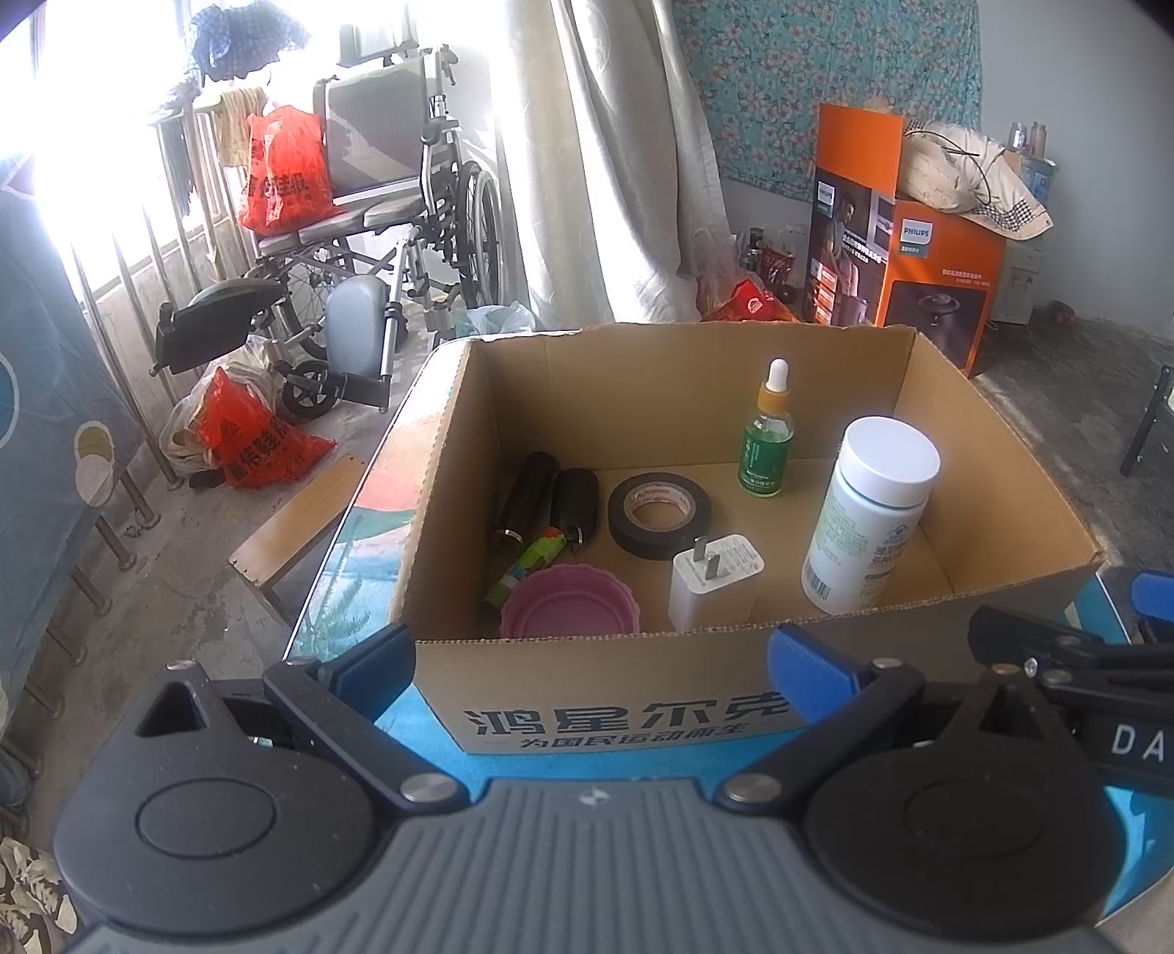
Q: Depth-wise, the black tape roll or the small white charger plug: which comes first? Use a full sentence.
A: Of the black tape roll and the small white charger plug, the one in front from the camera's view is the small white charger plug.
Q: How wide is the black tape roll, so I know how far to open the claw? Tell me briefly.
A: Measured across, the black tape roll comes to 0.067 metres.
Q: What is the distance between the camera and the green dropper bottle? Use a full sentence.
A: The range from the camera to the green dropper bottle is 0.344 metres.
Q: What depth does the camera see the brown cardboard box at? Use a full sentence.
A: The brown cardboard box lies at roughly 0.211 metres from the camera.
